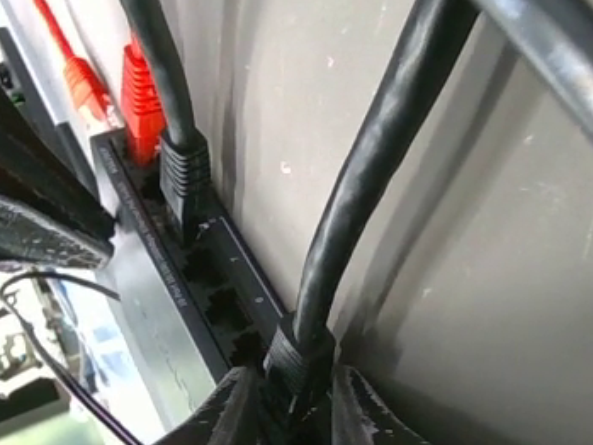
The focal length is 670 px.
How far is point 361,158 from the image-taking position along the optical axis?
8.6 centimetres

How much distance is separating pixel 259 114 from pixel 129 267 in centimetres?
9.0

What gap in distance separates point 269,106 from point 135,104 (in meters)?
0.058

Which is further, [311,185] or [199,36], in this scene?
[199,36]

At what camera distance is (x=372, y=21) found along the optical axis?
0.097 meters

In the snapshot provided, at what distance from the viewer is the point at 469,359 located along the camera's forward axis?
0.099 m

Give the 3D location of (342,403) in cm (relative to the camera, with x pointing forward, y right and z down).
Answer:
(11.6, 0.8, 3.2)

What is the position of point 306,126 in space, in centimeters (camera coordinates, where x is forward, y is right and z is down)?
(12.6, 0.2, -1.8)

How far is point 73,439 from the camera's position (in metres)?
4.709

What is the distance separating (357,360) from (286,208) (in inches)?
1.45

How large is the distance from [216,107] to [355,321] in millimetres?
68

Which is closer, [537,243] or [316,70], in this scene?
[537,243]

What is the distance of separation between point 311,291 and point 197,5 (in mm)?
80

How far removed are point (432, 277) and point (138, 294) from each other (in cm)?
13.2

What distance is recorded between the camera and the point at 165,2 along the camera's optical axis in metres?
0.178

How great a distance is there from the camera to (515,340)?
0.088m

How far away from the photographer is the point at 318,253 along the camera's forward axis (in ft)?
0.339

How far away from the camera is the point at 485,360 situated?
9.6 centimetres

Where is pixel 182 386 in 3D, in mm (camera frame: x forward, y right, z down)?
(199, -35, 50)

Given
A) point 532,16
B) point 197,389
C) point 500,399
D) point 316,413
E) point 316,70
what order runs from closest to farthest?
1. point 532,16
2. point 500,399
3. point 316,70
4. point 316,413
5. point 197,389

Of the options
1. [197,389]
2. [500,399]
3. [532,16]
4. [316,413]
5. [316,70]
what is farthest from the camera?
[197,389]

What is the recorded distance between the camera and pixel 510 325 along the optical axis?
0.288 feet

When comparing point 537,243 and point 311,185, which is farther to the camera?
point 311,185
